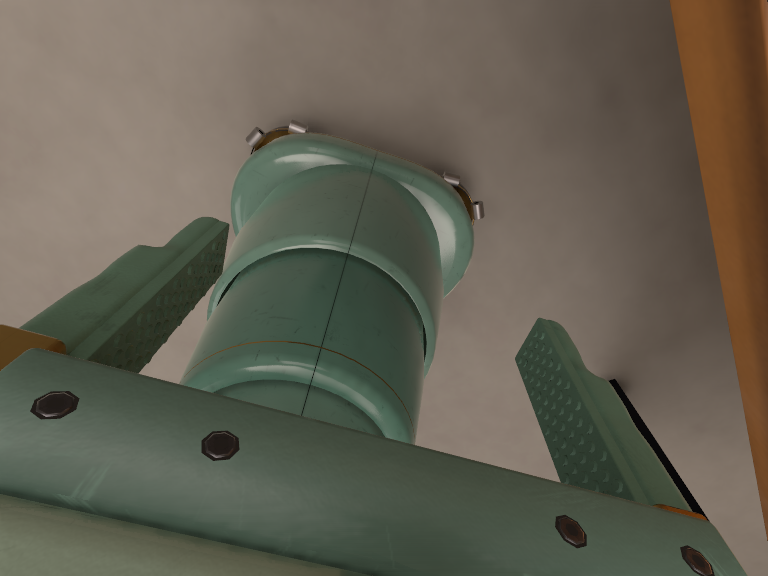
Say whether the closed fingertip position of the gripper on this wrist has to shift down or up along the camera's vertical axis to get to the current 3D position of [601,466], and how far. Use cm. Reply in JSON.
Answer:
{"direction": "down", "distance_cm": 4.0}

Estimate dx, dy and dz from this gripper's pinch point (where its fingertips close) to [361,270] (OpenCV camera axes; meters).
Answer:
(-0.026, -0.023, 0.347)

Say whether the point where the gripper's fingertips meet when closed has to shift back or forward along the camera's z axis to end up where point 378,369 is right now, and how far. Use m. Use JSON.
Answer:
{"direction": "forward", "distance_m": 0.244}

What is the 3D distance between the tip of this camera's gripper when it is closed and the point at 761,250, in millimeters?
159

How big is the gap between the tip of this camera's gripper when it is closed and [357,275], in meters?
0.335

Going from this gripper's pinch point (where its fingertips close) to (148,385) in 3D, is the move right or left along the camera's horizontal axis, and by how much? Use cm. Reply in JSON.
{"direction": "left", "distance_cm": 3.2}

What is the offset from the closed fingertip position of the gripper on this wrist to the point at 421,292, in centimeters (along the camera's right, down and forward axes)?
(4.8, 0.3, 39.2)

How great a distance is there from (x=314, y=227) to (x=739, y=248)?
1.373ft

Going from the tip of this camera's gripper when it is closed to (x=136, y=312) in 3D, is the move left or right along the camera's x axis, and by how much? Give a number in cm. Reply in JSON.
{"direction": "left", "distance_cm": 5.2}

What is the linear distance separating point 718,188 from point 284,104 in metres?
0.904

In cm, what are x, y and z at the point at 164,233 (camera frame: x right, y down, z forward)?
(-55.7, -13.8, 109.0)

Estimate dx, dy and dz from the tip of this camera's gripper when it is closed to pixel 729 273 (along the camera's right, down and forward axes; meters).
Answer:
(0.168, -0.010, 0.056)

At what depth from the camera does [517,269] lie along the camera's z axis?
43.28 inches

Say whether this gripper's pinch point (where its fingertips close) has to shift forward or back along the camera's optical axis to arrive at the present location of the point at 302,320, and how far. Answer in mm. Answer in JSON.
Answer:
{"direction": "forward", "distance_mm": 248}

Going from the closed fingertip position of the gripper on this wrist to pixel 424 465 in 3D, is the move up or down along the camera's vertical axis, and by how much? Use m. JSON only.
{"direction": "down", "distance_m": 0.024}

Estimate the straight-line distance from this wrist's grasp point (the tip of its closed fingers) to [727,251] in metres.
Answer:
0.171

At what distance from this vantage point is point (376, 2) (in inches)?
33.13

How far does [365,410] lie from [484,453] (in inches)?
46.50

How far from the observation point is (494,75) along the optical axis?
2.931 feet

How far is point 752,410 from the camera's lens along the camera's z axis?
9.78 inches
